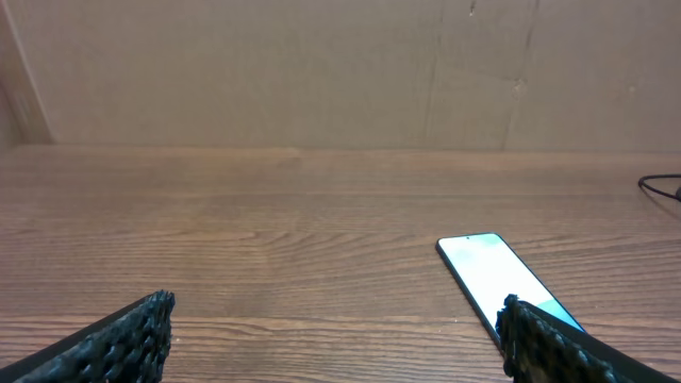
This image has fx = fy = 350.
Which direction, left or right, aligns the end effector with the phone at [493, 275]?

right

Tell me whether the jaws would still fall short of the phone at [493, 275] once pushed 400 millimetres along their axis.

no

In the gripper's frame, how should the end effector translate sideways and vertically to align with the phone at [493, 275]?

147 millimetres right; 146 millimetres down

